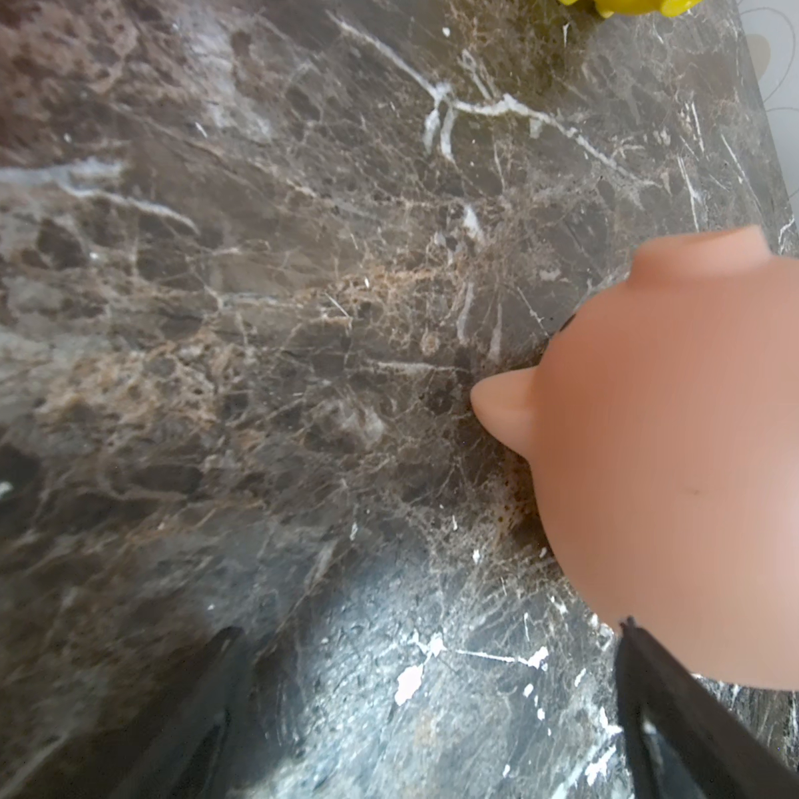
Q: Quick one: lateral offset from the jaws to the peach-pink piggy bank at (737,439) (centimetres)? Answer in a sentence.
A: The sideways correction needed to align the end effector with the peach-pink piggy bank at (737,439) is 7 cm to the right.
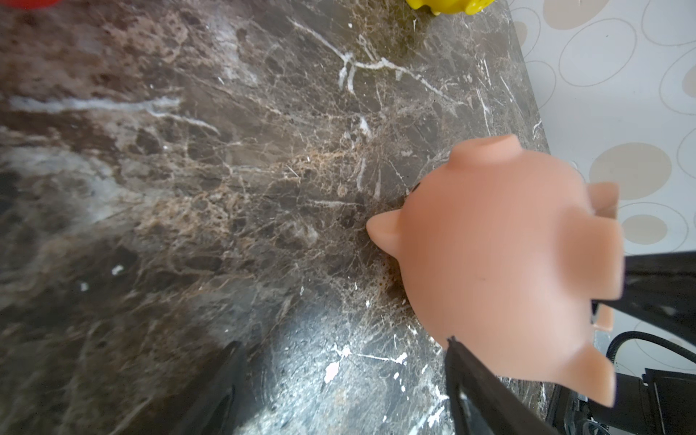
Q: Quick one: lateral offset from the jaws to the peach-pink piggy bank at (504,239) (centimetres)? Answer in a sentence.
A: The sideways correction needed to align the end effector with the peach-pink piggy bank at (504,239) is 7 cm to the right.
